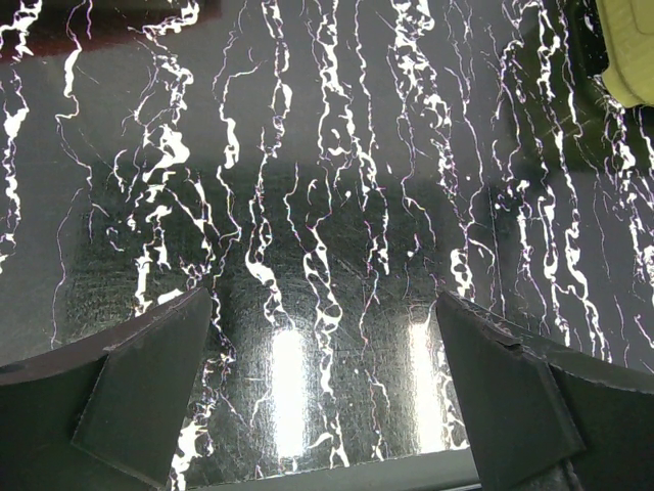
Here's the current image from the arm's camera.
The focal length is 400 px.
Q: distance between the spot at (451, 79) and the spot at (318, 370)? (in centimeters) Round it. Number only. Answer: 38
Has the spot at (318, 370) got more than 60 cm of space between it and the camera? Answer: nope
Depth check: is the spot at (538, 322) in front of the spot at (41, 416) from the camera's point of view? Answer: nope
Guess how far the spot at (4, 291) is from the lens. (in centimeters) Round it. Number only. Answer: 30
Is the spot at (451, 79) out past 100 cm from the camera? Answer: nope
I need the actual distance from the spot at (423, 225) to the spot at (119, 349), not the on-screen one. (in centimeters) Round it. Number only. Answer: 38
